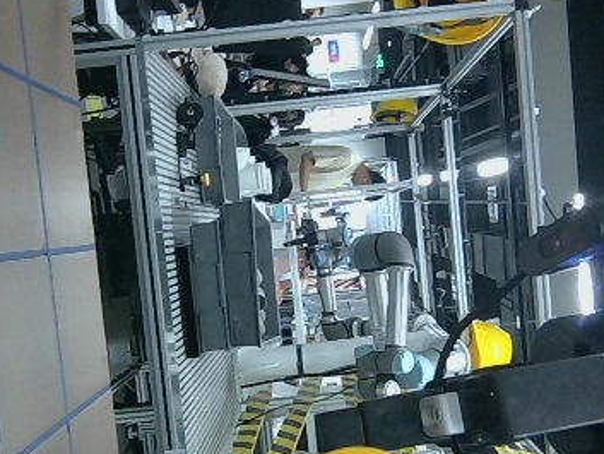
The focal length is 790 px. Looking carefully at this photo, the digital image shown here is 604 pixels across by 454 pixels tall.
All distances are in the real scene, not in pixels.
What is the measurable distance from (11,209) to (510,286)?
0.739 metres

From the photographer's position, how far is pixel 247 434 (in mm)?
2435

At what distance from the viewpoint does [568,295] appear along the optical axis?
1.482 feet

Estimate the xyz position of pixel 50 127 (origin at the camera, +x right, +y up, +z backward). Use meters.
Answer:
(-0.374, 0.147, -1.191)

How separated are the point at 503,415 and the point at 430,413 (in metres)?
0.036

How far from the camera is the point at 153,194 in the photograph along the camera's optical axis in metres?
1.805

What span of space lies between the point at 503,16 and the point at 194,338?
107.8 cm

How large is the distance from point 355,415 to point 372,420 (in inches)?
0.47

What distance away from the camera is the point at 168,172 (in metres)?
1.951

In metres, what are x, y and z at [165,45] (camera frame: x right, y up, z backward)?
(-0.309, 0.409, -1.819)

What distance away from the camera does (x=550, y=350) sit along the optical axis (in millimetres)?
337

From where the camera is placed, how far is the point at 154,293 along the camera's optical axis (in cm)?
184.0

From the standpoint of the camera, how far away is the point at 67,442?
1.115 meters

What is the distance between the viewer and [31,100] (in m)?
1.129

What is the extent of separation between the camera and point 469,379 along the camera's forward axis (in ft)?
1.063

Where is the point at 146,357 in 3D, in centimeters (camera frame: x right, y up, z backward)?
(-36.9, -30.9, -186.4)

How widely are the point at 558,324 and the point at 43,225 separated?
91.2 cm

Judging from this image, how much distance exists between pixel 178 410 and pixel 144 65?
798 millimetres
